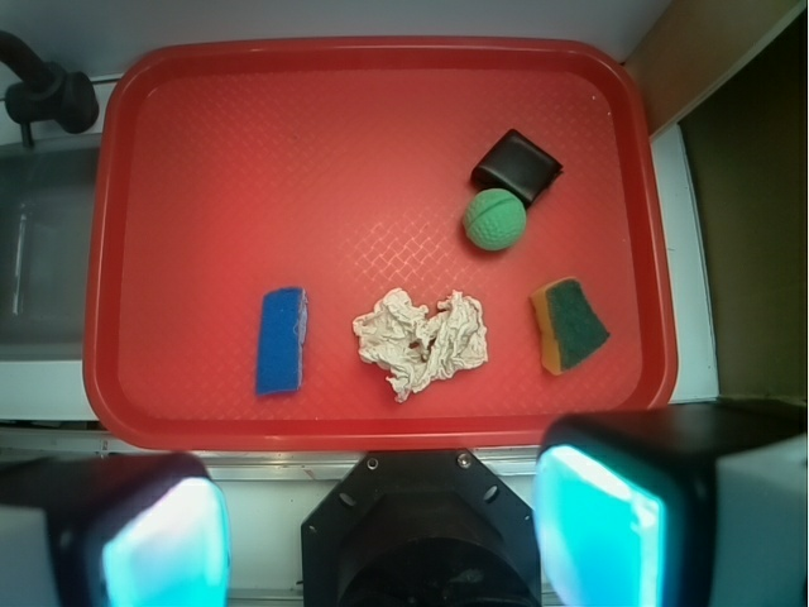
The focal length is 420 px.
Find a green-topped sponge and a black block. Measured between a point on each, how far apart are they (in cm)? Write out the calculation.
Green-topped sponge: at (570, 325), depth ≈ 27.0 cm
Black block: at (516, 166), depth ≈ 28.8 cm
Offset across the image ≈ 11.5 cm
Depth offset = 28.8 − 27.0 = 1.8 cm
Straight-line distance = √(offset across the image² + depth offset²) = √(11.5² + 1.8²) = 11.6 cm
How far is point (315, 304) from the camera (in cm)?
29.3
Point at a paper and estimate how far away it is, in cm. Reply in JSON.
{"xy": [421, 340], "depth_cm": 27.5}
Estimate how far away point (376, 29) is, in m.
0.300
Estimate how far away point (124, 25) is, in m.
0.284
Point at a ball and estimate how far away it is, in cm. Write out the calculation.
Location: (494, 219)
Opposite edges: (464, 220), (526, 220)
Apparent span = 526 − 464 = 62 px
Real span ≈ 4.1 cm
Depth = focal length × real span / apparent span = 420 × 4.1 / 62 = 27.8 cm
